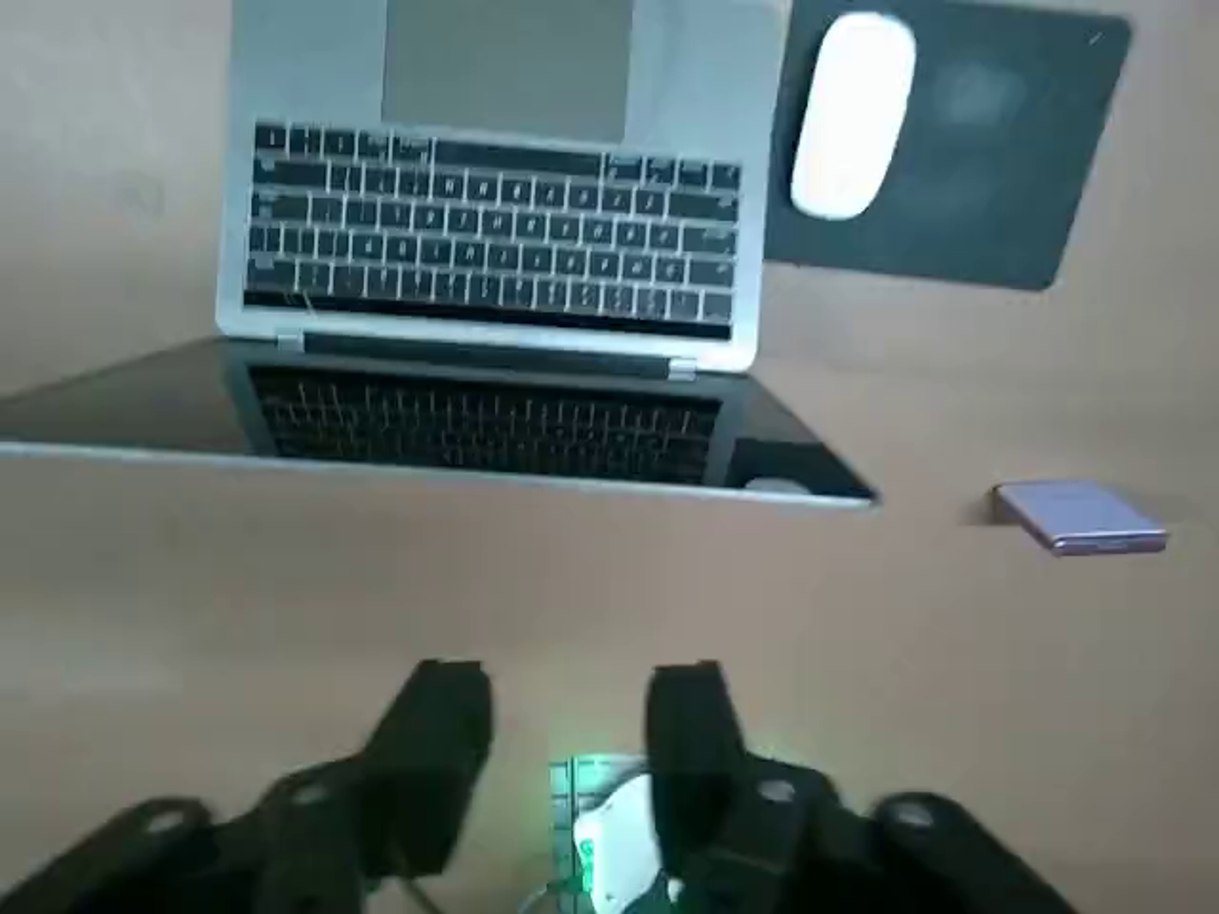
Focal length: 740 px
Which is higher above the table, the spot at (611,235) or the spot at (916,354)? It's the spot at (611,235).
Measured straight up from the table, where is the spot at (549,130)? Its height is 1.9 inches.
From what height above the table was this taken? It's 20.2 inches up.
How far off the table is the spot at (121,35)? Its height is 0.0 inches.
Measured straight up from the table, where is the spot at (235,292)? Its height is 3.1 inches.
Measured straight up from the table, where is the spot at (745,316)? It's 3.2 inches up.
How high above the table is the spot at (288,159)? Its height is 2.3 inches.
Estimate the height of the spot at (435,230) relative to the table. Its height is 2.8 inches.
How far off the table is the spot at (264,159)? It's 2.3 inches up.
